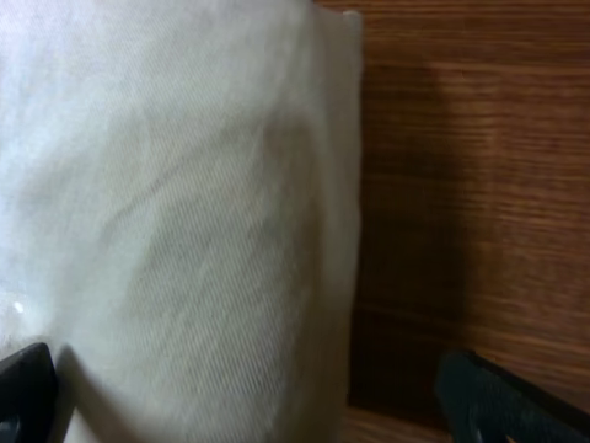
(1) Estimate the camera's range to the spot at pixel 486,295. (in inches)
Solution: 5.0 in
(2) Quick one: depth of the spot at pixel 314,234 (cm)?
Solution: 9.1 cm
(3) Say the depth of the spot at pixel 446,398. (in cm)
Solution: 9.7 cm
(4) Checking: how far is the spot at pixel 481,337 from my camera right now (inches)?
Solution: 4.9 in
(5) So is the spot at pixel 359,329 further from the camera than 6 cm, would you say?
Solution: Yes
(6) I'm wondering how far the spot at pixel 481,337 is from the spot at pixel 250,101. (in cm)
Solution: 9.7 cm
